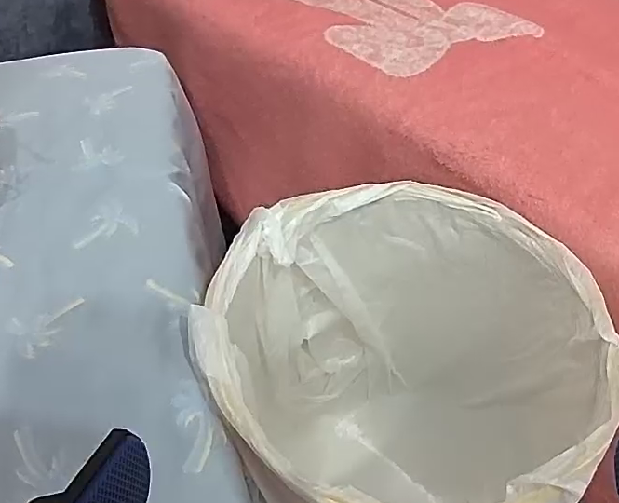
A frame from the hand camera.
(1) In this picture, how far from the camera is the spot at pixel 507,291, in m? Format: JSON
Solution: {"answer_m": 0.401}
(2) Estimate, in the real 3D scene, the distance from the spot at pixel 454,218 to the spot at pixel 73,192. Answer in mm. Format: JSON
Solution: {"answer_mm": 278}
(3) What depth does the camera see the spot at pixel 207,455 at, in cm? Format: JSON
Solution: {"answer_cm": 26.1}
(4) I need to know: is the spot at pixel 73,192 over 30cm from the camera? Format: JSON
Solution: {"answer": true}
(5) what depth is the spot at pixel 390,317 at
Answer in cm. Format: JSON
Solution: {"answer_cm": 46.8}
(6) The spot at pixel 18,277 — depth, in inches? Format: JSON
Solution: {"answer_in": 13.1}
